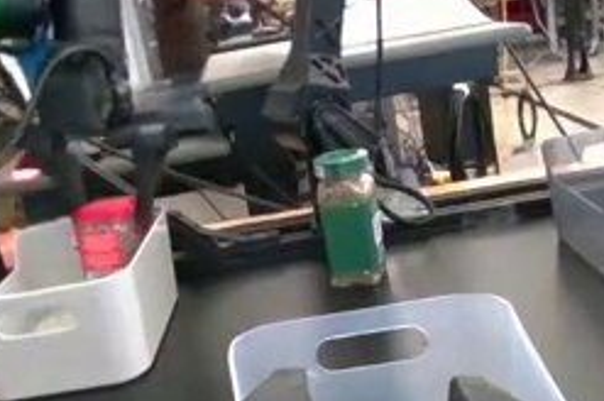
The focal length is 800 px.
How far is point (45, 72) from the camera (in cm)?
58.4
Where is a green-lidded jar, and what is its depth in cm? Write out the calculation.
Pixel: (348, 187)
Endpoints: (340, 152), (358, 283)
Size in pixels = sqrt((358 - 340)^2 + (283 - 152)^2) = 132 px
Real size: about 11.1 cm
Depth = focal length * real size / size in pixels = 800 * 11.1 / 132 = 67.3 cm
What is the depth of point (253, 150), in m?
1.021
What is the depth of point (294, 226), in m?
0.827
